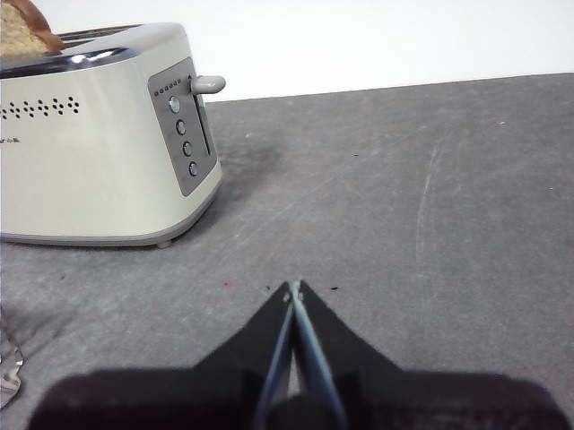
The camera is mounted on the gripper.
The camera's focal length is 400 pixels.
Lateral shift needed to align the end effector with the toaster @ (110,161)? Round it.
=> 6 in left.
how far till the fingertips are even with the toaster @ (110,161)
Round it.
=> 8 in.
